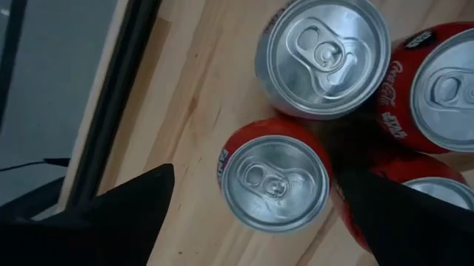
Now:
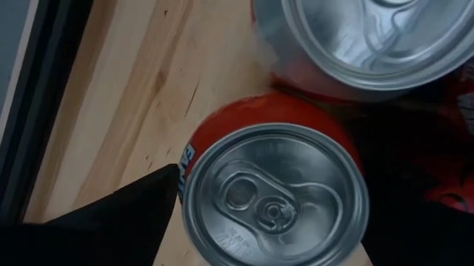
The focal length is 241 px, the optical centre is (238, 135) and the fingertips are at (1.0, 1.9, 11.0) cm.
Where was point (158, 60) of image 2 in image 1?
[192, 90]
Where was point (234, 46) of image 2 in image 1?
[246, 80]
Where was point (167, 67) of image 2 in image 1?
[197, 95]
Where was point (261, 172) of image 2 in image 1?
[266, 163]
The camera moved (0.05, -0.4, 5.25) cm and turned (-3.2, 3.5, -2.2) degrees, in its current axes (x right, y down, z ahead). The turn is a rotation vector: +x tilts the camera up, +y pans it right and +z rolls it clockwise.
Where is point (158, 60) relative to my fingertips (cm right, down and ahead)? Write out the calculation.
In image 1: (192, 90)
Lens distortion: small
Without the rotation = (192, 90) rotated by (3.2, -3.5, 2.2) degrees = (178, 73)
Parallax in x = 178 - 158 = 20 px
Pixels from centre = 178 - 238 = -60 px
Depth = (focal length · move right - pixels from centre · move ahead) / parallax = (241 · 0.05 - (-60) · 5.25) / 20 = (12.05 - (-315)) / 20 = 327.05 / 20 = 16.4 cm
Right of the camera = (x - centre x) · depth / focal length = (158 - 238) · 16.4 / 241 = -5.4 cm
Down from the camera = (y - centre y) · depth / focal length = (60 - 135) · 16.4 / 241 = -5.1 cm
From the fingertips = (right, down, depth) - fingertips = (-5.4, -5.1, 16.4) - (1.0, 1.9, 11.0) = (-6.4, -7.0, 5.4) cm
Would closing now pinch that exact spot? no
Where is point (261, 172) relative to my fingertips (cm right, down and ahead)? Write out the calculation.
In image 1: (266, 163)
Lens distortion: small
Without the rotation = (266, 163) rotated by (3.2, -3.5, 2.2) degrees = (250, 150)
Parallax in y = 150 - 172 = -22 px
Pixels from centre = 150 - 135 = 15 px
Depth = (focal length · move down - pixels from centre · move ahead) / parallax = (241 · (-0.4) - 15 · 5.25) / (-22) = (-96.4 - 78.75) / (-22) = -175.15 / (-22) = 8.0 cm
Right of the camera = (x - centre x) · depth / focal length = (261 - 238) · 8.0 / 241 = 0.8 cm
Down from the camera = (y - centre y) · depth / focal length = (172 - 135) · 8.0 / 241 = 1.2 cm
From the fingertips = (right, down, depth) - fingertips = (0.8, 1.2, 8.0) - (1.0, 1.9, 11.0) = (-0.2, -0.7, -3.0) cm
Would closing now pinch that exact spot? maybe
